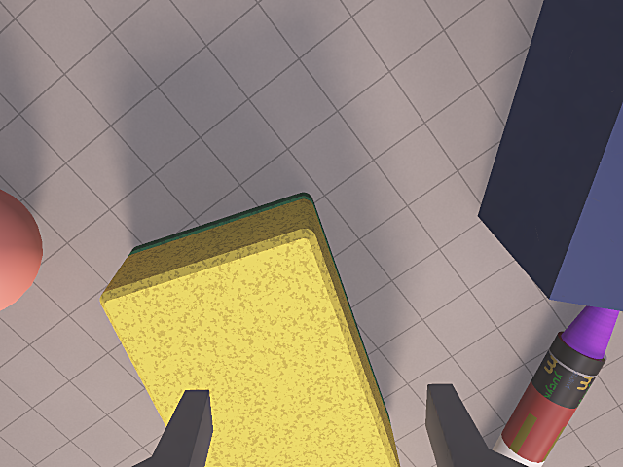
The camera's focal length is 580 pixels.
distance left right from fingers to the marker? right 0.082 m
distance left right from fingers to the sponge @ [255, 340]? left 0.017 m
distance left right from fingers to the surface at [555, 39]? right 0.063 m
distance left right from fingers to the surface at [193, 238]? left 0.037 m
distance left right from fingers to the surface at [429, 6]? right 0.033 m
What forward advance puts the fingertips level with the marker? 0.064 m
